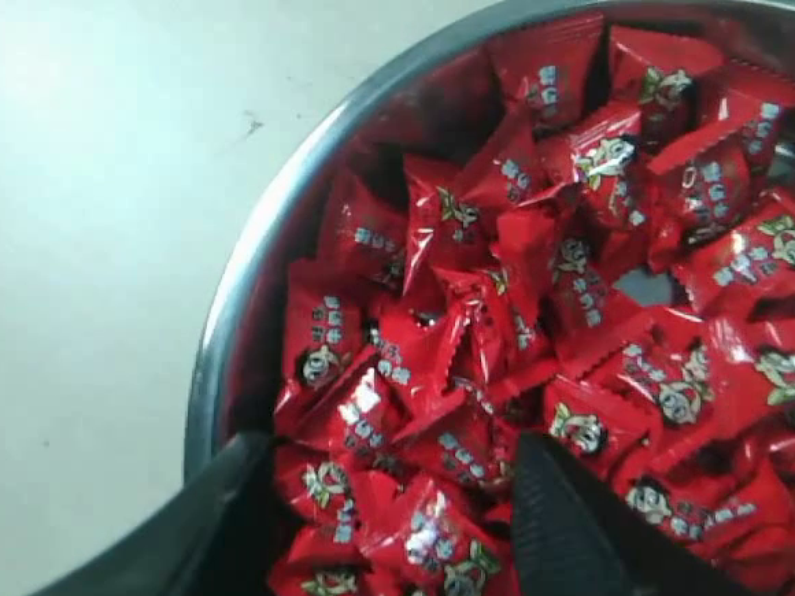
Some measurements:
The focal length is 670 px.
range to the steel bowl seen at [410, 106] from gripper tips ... 10.3 centimeters.
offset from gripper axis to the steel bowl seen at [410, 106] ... 0.5 centimeters right, 5.7 centimeters up.
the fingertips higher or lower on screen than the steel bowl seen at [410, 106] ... Lower.
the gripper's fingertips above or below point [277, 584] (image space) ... Above.
